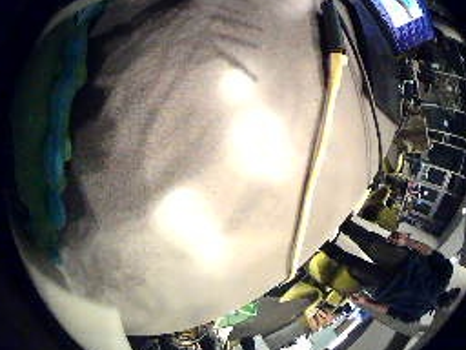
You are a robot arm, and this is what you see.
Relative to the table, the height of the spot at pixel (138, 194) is 0 cm.
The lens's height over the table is 7 cm.
